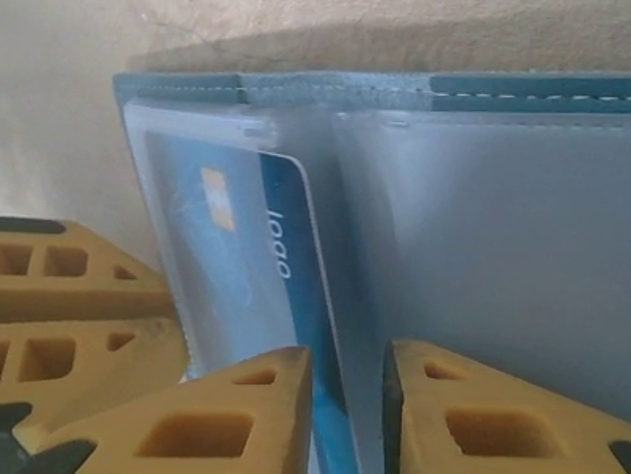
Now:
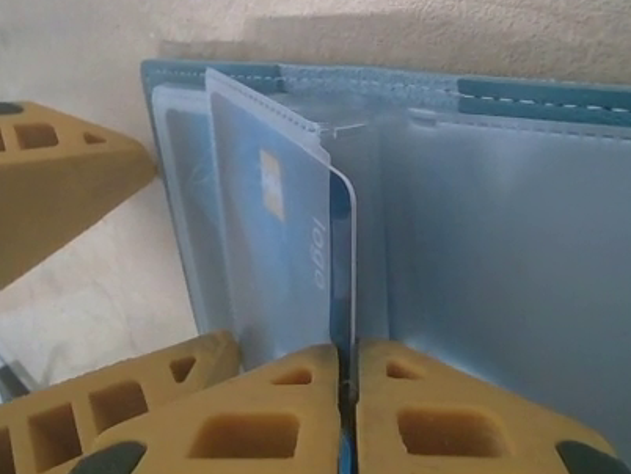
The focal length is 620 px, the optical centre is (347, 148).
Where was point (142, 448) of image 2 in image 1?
on the gripper
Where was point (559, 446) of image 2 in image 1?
on the gripper
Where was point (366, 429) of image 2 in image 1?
on the gripper
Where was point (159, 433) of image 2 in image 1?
on the gripper
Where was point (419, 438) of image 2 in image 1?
on the gripper
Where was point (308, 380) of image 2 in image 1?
on the gripper
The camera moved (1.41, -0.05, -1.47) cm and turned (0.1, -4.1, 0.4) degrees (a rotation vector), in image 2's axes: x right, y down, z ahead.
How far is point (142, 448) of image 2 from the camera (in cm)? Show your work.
Match in image 1: it moves with the camera, so can't triangulate
Depth by eye ≈ 6.3 cm
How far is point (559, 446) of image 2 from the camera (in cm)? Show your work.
Match in image 1: it moves with the camera, so can't triangulate
Depth by eye ≈ 6.3 cm
